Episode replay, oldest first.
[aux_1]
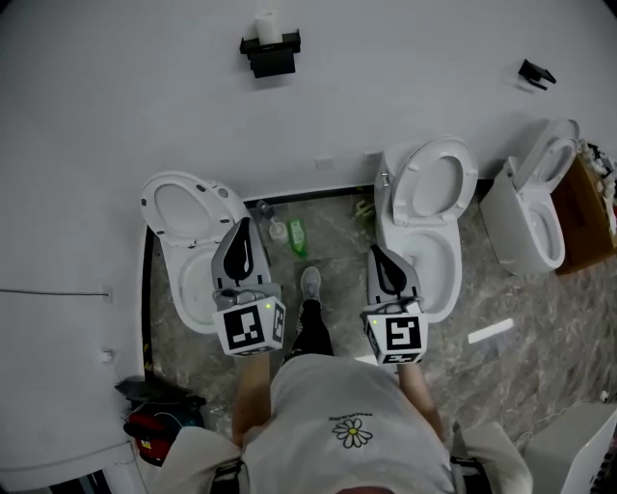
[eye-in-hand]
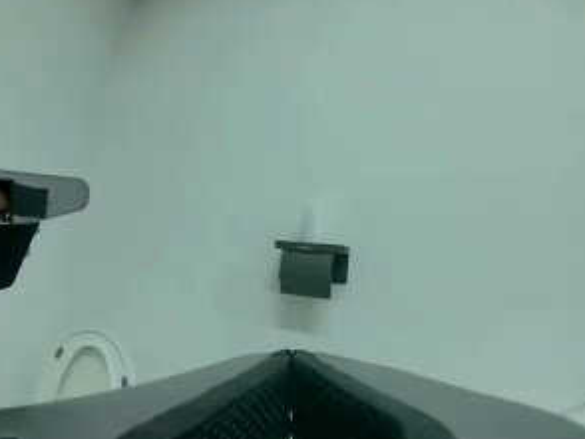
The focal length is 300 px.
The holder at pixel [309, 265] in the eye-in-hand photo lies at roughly 72.5 cm from the camera.
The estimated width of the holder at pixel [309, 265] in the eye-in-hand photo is 18.1 cm.
